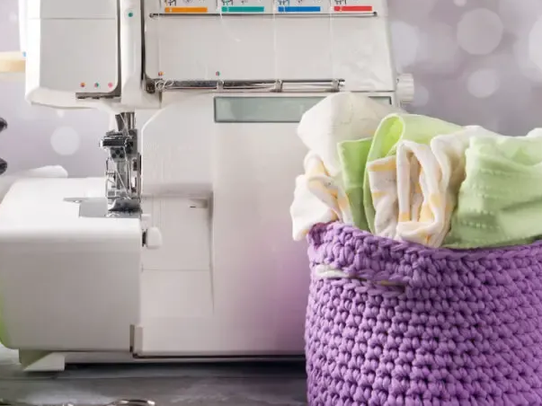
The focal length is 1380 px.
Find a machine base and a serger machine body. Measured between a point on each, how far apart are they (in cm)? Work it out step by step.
Machine base: at (125, 358), depth ≈ 91.4 cm
Serger machine body: at (179, 141), depth ≈ 90.7 cm
Offset across the image ≈ 14.9 cm
Depth offset = 91.4 − 90.7 = 0.7 cm
Straight-line distance = √(offset across the image² + depth offset²) = √(14.9² + 0.7²) = 14.9 cm
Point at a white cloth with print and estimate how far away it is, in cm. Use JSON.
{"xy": [326, 157], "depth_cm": 82.1}
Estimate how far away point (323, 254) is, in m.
0.81
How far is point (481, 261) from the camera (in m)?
0.77
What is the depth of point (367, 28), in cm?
91.2
